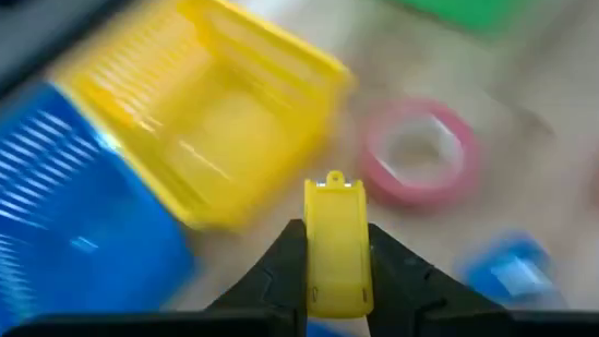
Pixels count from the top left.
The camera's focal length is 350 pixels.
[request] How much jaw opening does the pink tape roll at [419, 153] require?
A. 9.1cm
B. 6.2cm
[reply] B.
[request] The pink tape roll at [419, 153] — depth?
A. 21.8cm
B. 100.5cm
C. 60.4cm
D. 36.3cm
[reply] A.
